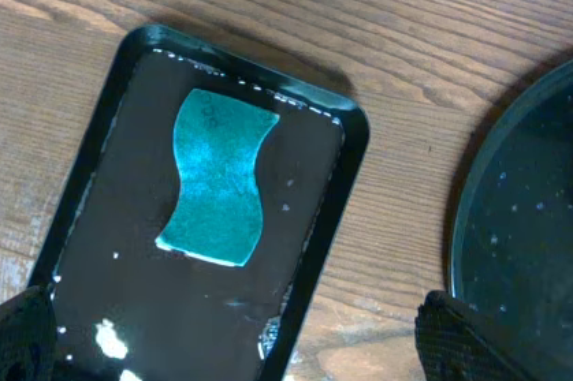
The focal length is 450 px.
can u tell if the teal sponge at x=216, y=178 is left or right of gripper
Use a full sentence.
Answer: To center on the teal sponge at x=216, y=178, the arm must translate left.
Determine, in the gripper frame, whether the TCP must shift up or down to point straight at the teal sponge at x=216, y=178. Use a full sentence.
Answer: In gripper coordinates, the vertical direction toward the teal sponge at x=216, y=178 is down.
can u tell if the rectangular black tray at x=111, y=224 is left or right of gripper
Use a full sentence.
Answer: To center on the rectangular black tray at x=111, y=224, the arm must translate left.
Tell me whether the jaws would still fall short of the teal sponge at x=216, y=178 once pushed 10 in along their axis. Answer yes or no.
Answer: No.
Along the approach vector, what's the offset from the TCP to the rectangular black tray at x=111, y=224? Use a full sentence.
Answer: The gripper's remaining advance to be level with the rectangular black tray at x=111, y=224 is 20.3 cm.
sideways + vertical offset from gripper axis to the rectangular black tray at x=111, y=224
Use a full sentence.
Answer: Aligning the claw with the rectangular black tray at x=111, y=224 in the gripper frame takes 9.3 cm left and 11.9 cm down.
